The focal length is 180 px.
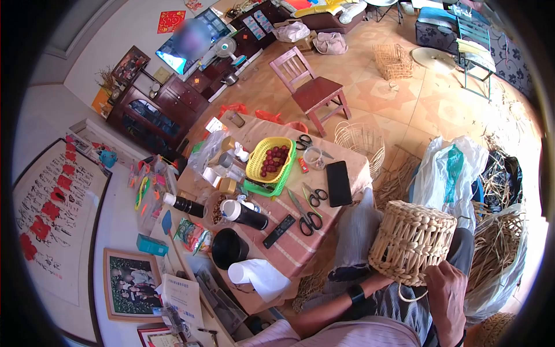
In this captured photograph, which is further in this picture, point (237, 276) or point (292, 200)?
point (292, 200)

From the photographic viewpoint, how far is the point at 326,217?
1.838 ft

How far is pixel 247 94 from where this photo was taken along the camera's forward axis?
7.360 ft

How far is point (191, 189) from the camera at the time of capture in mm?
1023

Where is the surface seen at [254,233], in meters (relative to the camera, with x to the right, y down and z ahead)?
(-0.105, 0.220, 0.669)

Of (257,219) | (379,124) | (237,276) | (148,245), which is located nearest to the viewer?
(237,276)

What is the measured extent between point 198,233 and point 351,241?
1.818ft

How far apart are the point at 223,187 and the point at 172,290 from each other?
538 mm

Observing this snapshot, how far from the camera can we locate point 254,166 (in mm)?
762

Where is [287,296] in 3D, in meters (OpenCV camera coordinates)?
(0.026, 0.504, 0.627)

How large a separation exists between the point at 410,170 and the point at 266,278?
3.031 feet

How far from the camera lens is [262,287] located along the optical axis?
0.50 m

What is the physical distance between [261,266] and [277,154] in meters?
0.46

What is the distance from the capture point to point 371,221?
46.7 cm

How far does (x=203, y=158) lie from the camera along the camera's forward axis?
87.2 centimetres

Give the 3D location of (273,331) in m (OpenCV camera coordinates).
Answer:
(-0.016, 0.300, 0.249)

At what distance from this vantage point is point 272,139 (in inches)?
29.46

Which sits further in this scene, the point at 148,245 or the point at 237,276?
the point at 148,245

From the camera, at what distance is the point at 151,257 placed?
821mm

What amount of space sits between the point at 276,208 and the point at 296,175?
147mm

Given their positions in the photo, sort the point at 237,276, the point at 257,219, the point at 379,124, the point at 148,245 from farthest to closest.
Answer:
the point at 379,124 > the point at 148,245 > the point at 257,219 > the point at 237,276

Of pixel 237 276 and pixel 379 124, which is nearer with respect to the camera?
pixel 237 276

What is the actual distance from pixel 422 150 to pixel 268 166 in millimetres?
912
